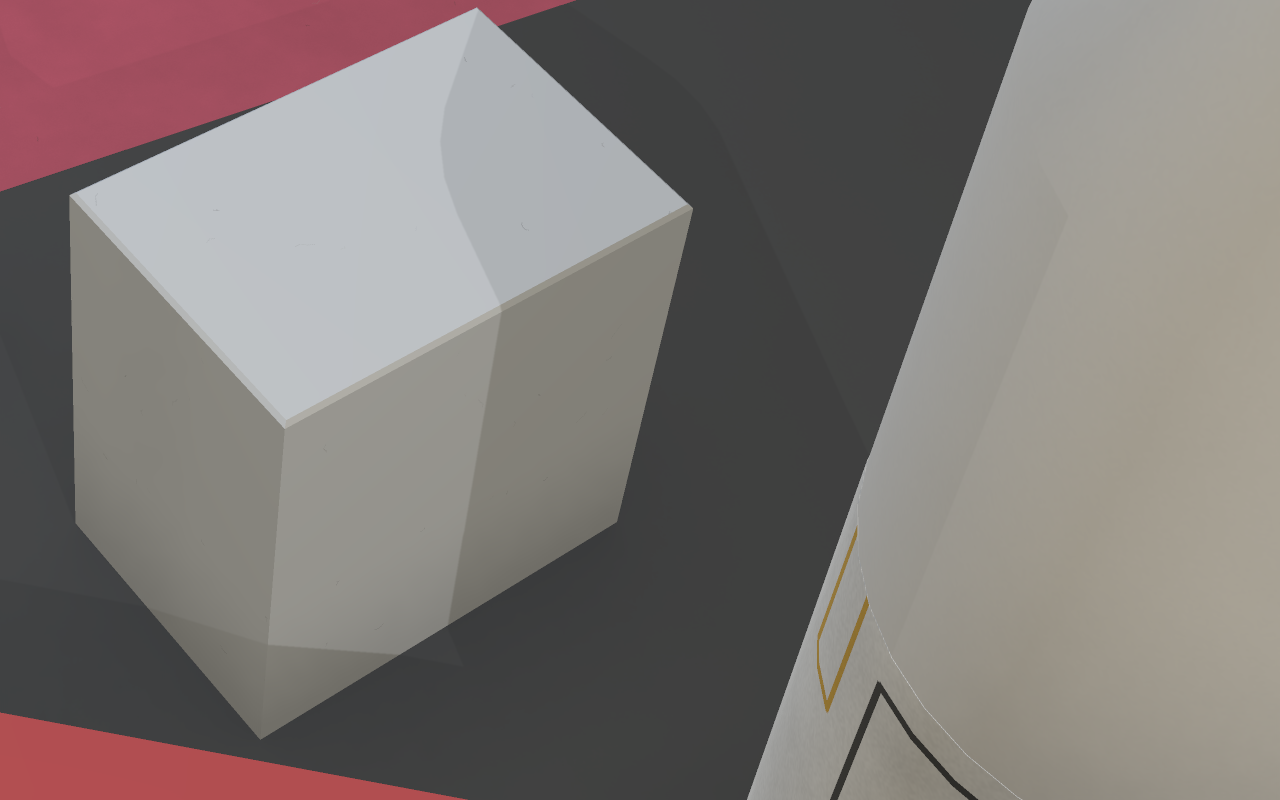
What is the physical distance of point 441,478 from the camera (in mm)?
454

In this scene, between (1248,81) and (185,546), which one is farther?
(185,546)

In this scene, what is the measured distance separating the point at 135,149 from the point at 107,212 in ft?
0.457

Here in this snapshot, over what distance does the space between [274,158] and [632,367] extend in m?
0.077

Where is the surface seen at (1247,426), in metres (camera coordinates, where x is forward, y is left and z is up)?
(0.251, -0.058, -0.003)

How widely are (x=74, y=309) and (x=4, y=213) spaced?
104mm

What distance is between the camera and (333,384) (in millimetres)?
412

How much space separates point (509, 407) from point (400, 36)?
3.815 ft

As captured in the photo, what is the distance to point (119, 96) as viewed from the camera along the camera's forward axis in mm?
1520

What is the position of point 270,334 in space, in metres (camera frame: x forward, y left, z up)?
(0.417, 0.059, 0.010)

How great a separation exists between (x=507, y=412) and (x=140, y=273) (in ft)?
0.228

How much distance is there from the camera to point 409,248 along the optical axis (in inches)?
17.04

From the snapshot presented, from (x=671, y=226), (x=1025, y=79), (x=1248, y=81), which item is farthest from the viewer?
(x=671, y=226)

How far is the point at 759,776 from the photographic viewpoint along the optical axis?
383 millimetres

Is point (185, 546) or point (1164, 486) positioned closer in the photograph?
point (1164, 486)

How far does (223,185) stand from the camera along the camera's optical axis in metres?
0.435

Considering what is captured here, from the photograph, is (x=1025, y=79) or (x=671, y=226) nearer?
(x=1025, y=79)

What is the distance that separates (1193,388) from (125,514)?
0.268 m

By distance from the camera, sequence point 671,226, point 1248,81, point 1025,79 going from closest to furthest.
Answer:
point 1248,81 < point 1025,79 < point 671,226

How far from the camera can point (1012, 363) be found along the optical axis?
0.274 metres

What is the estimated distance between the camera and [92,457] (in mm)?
476

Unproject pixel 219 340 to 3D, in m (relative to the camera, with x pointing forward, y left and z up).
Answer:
(0.414, 0.066, 0.009)

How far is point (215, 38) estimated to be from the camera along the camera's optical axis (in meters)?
1.563
